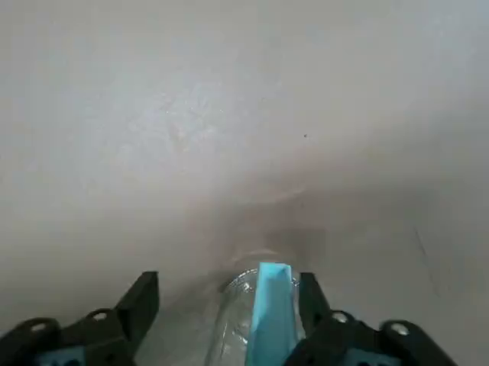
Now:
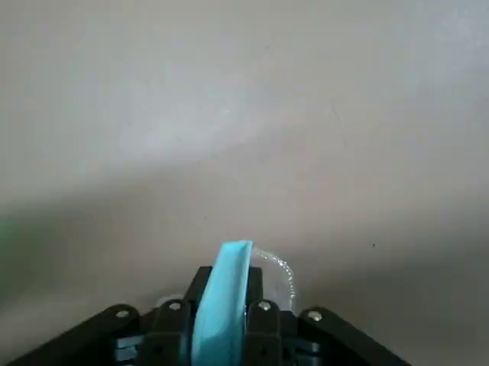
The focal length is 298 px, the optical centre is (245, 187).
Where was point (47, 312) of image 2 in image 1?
out of view
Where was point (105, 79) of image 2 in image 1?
[44, 185]
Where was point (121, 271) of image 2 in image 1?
out of view
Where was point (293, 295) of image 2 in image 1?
out of view
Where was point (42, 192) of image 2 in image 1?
out of view
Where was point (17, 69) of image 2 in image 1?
out of view
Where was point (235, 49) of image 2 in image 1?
[255, 140]
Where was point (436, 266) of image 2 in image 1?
out of view
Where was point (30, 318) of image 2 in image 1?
out of view
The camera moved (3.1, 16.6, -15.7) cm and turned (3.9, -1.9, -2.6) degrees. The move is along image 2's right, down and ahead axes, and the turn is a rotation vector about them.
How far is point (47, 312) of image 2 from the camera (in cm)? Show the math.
In image 1: out of view, so can't triangulate
Estimated depth ≈ 45.9 cm
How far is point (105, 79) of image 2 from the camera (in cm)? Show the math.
In image 1: (44, 185)
Lens distortion: small
With the camera's turn undone = (44, 185) rotated by (-3.9, 1.9, 2.6) degrees = (58, 196)
Shift in y = 196 − 79 = 117 px
Pixels from centre = 196 − 187 = 9 px
Depth = (focal length × move down − pixels from centre × move ahead) / shift = (298 × 16.6 − 9 × (-15.7)) / 117 = (4946.8 − (-141.3)) / 117 = 5088.1 / 117 = 43.5 cm
